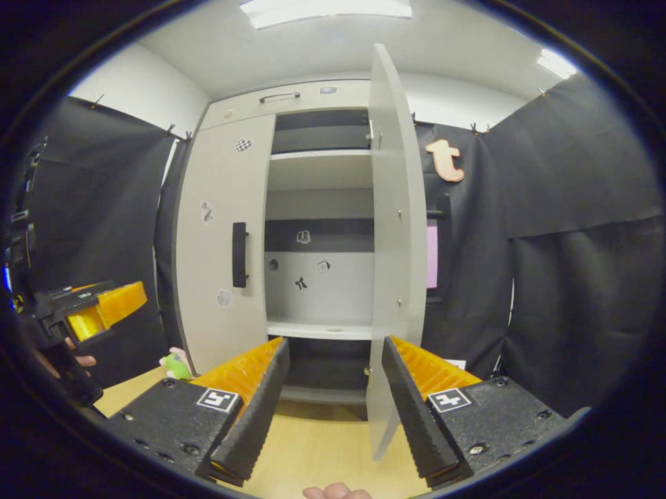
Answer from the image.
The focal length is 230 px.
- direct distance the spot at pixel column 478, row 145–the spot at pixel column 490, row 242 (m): 0.638
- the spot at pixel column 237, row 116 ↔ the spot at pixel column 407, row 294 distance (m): 0.631
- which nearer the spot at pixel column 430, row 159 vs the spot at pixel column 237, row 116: spot at pixel column 237, row 116
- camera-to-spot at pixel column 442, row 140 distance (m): 0.977
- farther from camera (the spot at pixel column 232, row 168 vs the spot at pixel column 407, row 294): spot at pixel column 232, row 168
